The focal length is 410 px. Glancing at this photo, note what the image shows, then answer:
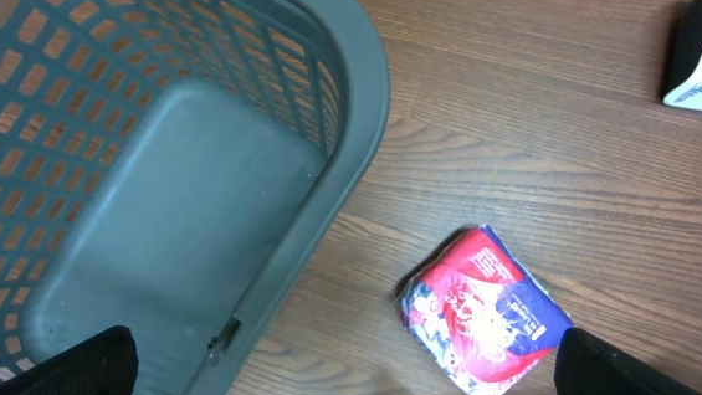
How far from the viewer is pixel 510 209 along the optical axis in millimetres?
448

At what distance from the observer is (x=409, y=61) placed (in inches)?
18.64

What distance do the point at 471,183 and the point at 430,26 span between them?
189 mm

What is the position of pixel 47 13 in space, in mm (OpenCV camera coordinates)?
(-232, -141, 302)

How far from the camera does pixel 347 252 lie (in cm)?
45.4

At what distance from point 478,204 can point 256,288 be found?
333 mm

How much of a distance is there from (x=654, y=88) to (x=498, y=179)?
7.74 inches

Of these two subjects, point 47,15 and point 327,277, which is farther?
point 327,277

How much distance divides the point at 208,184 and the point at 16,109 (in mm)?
179

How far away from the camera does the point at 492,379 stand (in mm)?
376

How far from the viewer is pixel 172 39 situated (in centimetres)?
36.7

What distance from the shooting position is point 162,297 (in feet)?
1.438

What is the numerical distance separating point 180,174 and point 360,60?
332 mm

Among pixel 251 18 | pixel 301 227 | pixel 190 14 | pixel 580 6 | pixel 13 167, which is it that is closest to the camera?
pixel 301 227

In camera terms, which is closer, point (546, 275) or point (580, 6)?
point (546, 275)

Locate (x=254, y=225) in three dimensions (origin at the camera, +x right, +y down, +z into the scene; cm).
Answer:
(-10.6, 3.1, 44.0)

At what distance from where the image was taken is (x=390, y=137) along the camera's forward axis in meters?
0.465

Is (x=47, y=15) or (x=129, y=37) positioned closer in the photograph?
(x=47, y=15)

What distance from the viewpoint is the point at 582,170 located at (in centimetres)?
44.8

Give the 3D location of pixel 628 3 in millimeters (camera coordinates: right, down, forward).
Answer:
(311, -219, 465)

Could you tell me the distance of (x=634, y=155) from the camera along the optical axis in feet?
1.465

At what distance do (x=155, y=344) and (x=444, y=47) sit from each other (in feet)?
1.532

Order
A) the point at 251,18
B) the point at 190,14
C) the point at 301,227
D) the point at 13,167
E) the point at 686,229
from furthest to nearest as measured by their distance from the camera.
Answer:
the point at 686,229 → the point at 13,167 → the point at 190,14 → the point at 251,18 → the point at 301,227
